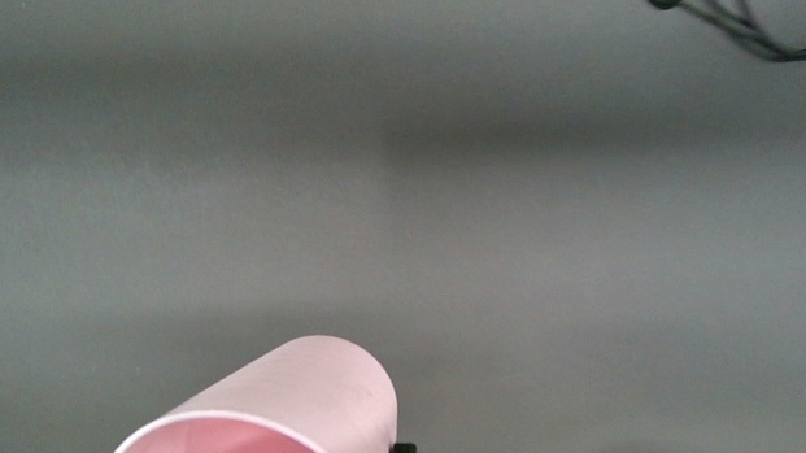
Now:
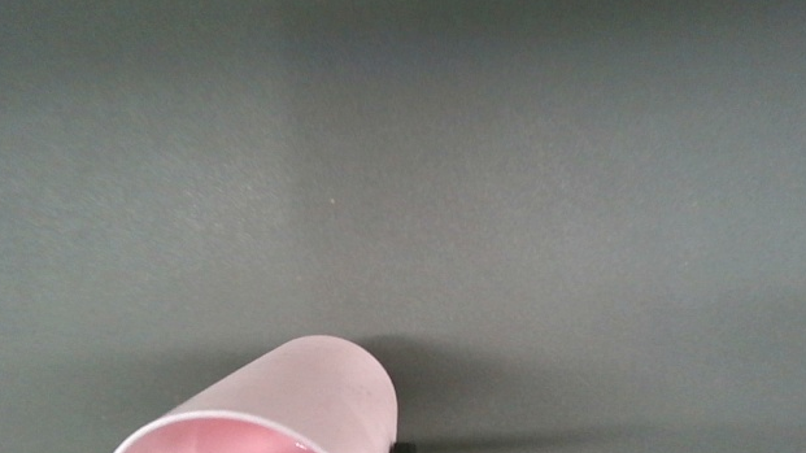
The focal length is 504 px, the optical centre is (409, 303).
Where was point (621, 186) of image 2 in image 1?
[555, 235]
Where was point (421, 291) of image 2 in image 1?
[449, 283]
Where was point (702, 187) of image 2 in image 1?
[597, 237]
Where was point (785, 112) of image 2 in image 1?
[641, 202]
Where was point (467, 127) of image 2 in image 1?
[478, 201]
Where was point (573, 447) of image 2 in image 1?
[522, 367]
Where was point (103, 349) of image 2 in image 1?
[280, 305]
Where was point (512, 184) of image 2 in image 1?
[499, 231]
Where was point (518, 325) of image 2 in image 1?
[498, 303]
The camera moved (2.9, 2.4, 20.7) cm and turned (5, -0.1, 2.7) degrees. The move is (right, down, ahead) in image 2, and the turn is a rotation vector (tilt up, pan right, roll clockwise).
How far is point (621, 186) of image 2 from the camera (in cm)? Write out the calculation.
Same point in image 1: (555, 235)
Lens distortion: small
Corrected for the turn = (555, 235) rotated by (-5, 0.1, -2.7) degrees = (552, 273)
Parallax in y = 273 − 186 = 87 px
Pixels from centre = 273 − 303 = -30 px
Depth = (focal length × move down − pixels from centre × move ahead) ÷ parallax = (504 × 2.4 − (-30) × 20.7) ÷ 87 = (1209.6 − (-621)) ÷ 87 = 1830.6 ÷ 87 = 21.0 cm
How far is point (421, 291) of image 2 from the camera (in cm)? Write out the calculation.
Same point in image 1: (449, 283)
Lens distortion: small
Corrected for the turn = (449, 283) rotated by (-5, 0.1, -2.7) degrees = (450, 325)
Parallax in y = 325 − 291 = 34 px
Pixels from centre = 325 − 303 = 22 px
Depth = (focal length × move down − pixels from centre × move ahead) ÷ parallax = (504 × 2.4 − 22 × 20.7) ÷ 34 = (1209.6 − 455.4) ÷ 34 = 754.2 ÷ 34 = 22.2 cm
